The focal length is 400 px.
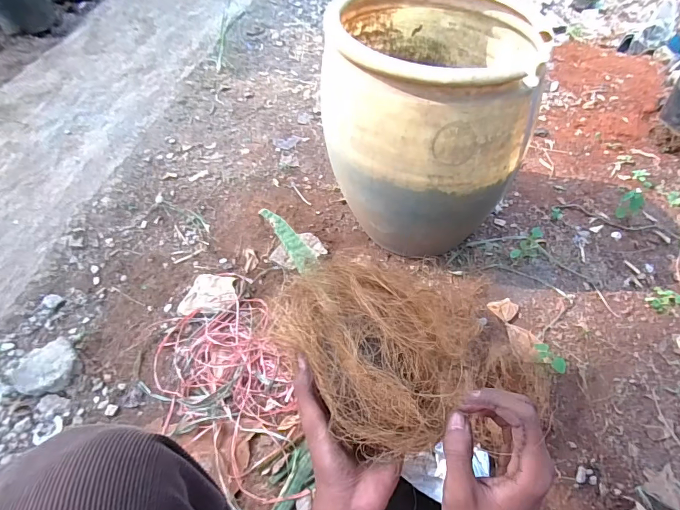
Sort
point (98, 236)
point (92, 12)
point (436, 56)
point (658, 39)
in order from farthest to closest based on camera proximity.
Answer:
point (92, 12)
point (658, 39)
point (98, 236)
point (436, 56)

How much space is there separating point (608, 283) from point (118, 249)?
1.287m

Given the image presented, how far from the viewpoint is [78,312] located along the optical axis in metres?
0.996

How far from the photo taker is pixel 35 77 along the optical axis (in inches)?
69.55

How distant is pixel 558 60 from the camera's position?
1.737 meters

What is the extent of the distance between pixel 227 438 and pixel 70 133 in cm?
119.6

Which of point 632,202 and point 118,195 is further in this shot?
point 118,195

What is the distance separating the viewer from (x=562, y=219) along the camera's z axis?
109.9 centimetres

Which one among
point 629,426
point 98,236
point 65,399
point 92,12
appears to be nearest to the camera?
point 629,426

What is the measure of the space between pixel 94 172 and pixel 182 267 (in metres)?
0.505

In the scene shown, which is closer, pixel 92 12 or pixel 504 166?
pixel 504 166

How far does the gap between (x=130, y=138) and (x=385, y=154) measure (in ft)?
3.407

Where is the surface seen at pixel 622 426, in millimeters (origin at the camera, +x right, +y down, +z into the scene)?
(588, 356, 726)

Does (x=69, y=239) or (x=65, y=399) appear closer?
(x=65, y=399)

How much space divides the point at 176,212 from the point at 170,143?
1.162 feet

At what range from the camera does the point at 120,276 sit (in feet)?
3.481

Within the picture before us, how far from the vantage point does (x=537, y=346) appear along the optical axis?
0.797 meters

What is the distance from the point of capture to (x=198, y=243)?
111.4cm

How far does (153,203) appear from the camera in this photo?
122.2 cm

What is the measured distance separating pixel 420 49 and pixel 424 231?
0.491 meters

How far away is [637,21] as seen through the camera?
2.016 metres

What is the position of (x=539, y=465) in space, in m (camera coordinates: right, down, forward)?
(0.131, 0.138, 0.234)

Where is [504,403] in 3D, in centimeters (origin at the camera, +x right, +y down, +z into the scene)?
(11.0, 9.9, 24.4)
